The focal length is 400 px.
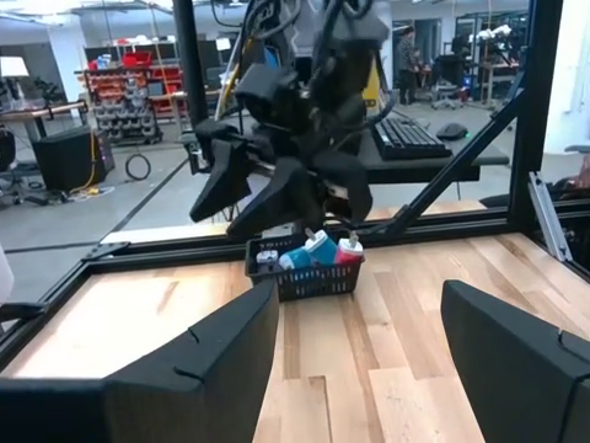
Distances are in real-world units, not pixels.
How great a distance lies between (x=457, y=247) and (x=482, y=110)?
4.26 m

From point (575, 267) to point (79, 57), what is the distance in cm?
534.2

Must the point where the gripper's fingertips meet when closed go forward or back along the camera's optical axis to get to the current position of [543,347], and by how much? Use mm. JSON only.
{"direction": "back", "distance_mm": 44}

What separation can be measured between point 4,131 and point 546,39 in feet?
15.72

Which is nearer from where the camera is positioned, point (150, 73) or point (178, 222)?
point (178, 222)

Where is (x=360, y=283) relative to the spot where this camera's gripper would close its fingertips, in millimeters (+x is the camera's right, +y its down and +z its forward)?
(74, 67, 445)

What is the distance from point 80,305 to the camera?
1.905 ft

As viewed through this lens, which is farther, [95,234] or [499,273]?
[95,234]

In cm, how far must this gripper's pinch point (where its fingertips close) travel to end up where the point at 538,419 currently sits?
5.2

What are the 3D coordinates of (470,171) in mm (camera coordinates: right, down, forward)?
(399, -113, 876)

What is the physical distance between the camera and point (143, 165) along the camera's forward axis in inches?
194.38

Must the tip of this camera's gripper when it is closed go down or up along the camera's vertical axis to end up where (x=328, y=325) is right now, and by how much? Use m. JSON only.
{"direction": "down", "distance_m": 0.104}

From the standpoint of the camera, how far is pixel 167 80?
4811 mm

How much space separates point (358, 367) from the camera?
15.90 inches

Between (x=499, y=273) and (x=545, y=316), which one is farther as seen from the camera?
(x=499, y=273)

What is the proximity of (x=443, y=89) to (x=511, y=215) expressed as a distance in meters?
4.23

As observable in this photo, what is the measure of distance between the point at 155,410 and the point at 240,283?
0.56 m

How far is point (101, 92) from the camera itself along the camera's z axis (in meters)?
4.79

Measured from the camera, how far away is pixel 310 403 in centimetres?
36.9

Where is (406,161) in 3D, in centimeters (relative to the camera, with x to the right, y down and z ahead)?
(25.7, -13.7, 90.0)

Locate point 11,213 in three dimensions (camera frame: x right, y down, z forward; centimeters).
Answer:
(-263.8, -7.3, 391.1)

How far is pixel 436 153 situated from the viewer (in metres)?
0.89

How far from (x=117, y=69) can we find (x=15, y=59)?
0.93 meters

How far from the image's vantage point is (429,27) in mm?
4203

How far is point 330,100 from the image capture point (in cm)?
36.6

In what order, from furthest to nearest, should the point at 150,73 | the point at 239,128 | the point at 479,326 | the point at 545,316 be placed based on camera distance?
the point at 150,73 > the point at 545,316 > the point at 239,128 > the point at 479,326

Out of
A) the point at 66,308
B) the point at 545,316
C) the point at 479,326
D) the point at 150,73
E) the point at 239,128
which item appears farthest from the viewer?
the point at 150,73
